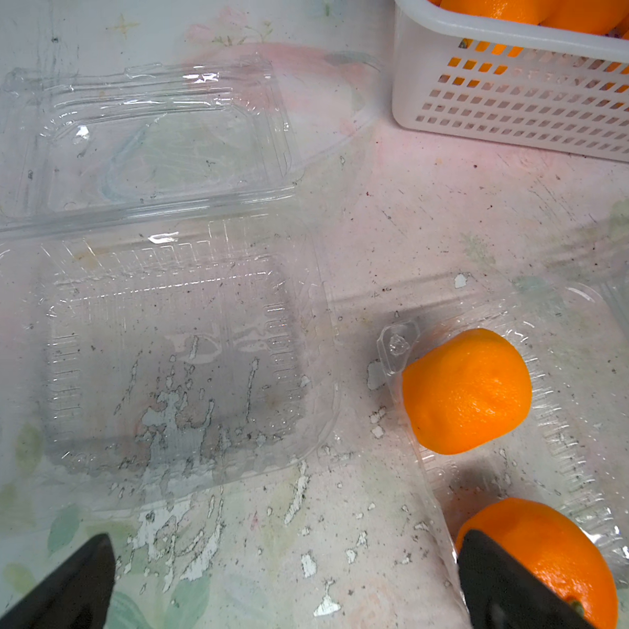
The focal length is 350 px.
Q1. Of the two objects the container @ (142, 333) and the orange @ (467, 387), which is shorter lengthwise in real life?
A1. The orange

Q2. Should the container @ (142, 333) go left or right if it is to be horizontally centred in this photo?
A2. Right

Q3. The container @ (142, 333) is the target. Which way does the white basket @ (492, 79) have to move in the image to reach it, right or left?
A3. Left

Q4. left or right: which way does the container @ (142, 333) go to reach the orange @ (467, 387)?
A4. Right

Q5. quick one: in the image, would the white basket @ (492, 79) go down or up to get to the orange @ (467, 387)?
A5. Down

